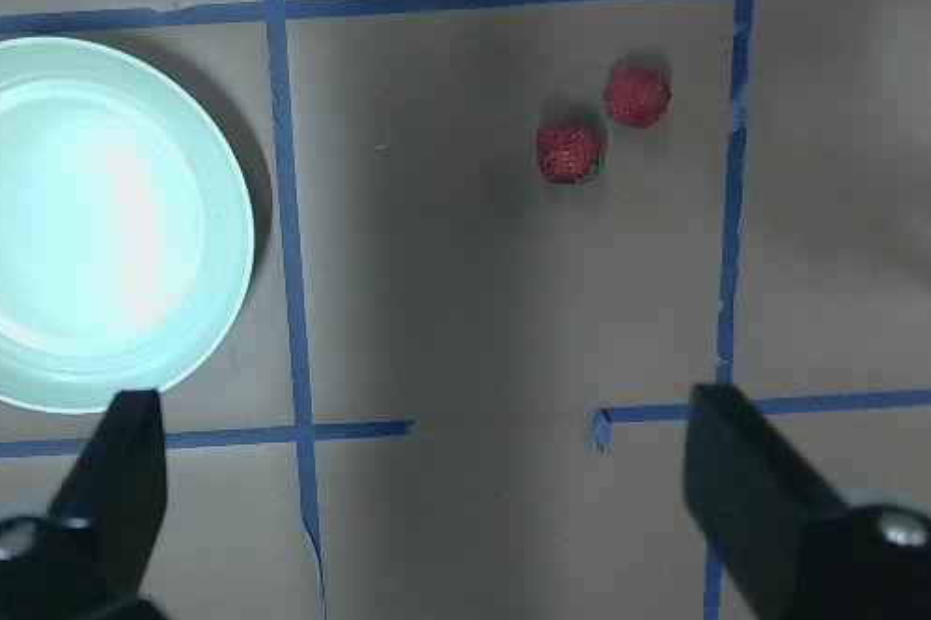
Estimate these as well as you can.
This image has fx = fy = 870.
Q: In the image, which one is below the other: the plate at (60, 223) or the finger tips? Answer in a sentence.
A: In the image, the finger tips are below the plate at (60, 223).
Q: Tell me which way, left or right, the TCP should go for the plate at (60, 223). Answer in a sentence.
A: Horizontally, the plate is offset from the gripper to the left.
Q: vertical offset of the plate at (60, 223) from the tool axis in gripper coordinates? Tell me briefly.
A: The gripper should go 3.7 cm down.
